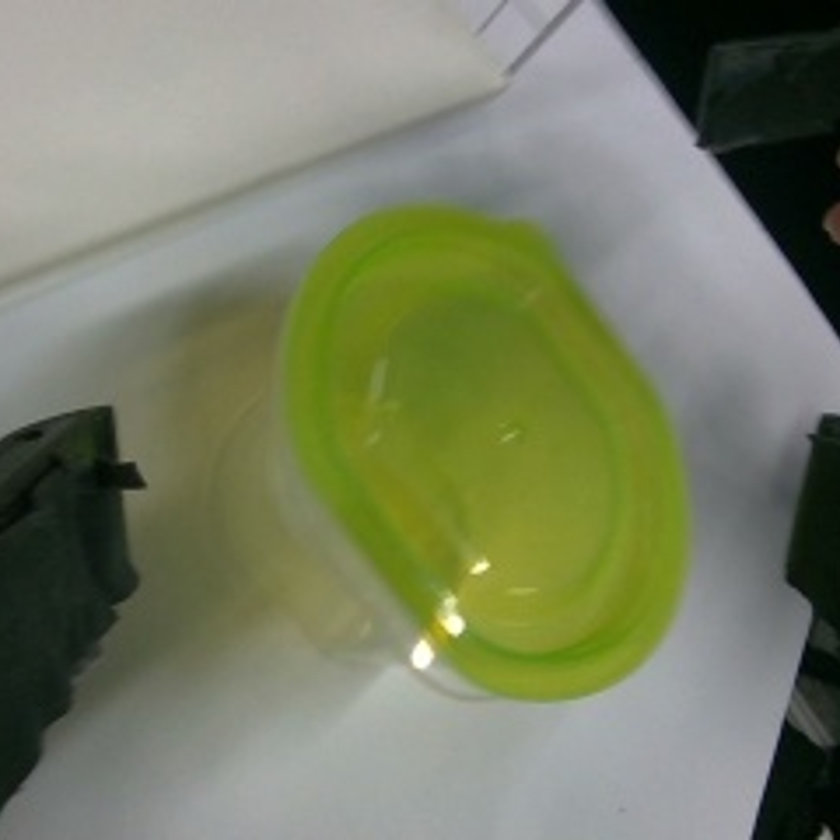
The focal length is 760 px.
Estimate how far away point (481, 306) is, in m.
0.169
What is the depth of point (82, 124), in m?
0.182
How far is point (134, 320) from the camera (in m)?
0.184
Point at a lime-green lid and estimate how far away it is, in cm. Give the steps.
Location: (488, 449)
Opposite edges: (343, 235), (637, 662)
Size in the image = √((637 - 343)² + (662 - 235)²) = 518 px
True size ≈ 10.1 cm
Distance from the camera = focal length · true size / size in the image = 760 · 10.1 / 518 = 14.8 cm
